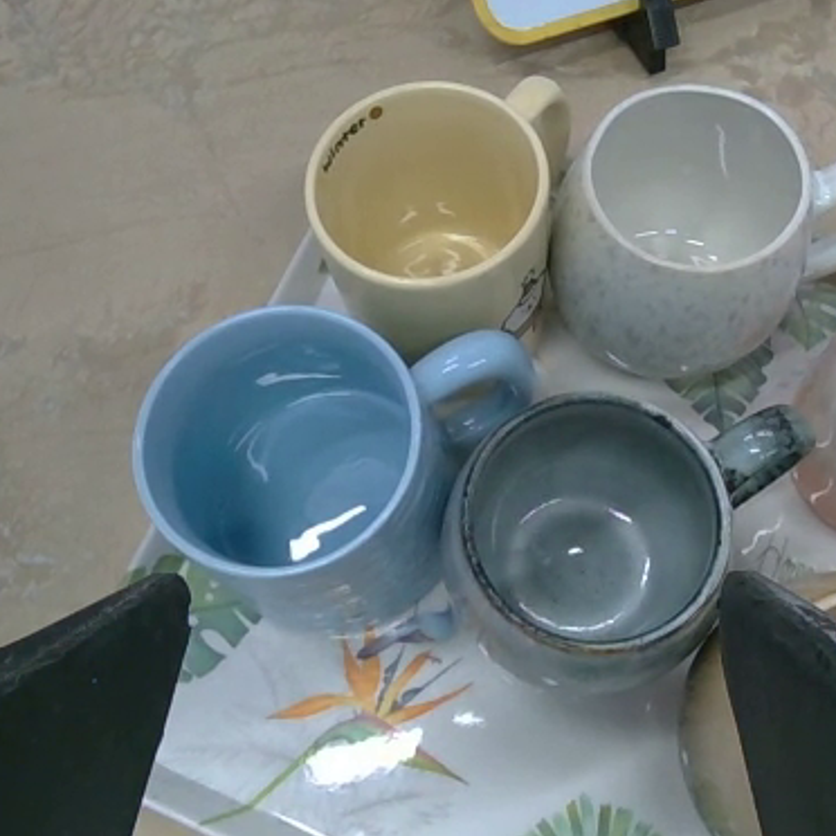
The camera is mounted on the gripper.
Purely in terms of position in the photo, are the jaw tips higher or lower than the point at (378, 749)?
Higher.
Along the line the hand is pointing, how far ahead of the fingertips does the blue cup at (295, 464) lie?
Approximately 14.8 cm.
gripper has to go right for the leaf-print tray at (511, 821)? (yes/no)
Yes.
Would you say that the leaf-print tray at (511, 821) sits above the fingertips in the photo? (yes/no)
No.
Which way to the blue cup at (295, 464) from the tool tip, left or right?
Left.
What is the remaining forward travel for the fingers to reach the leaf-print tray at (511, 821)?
Approximately 3.1 cm.
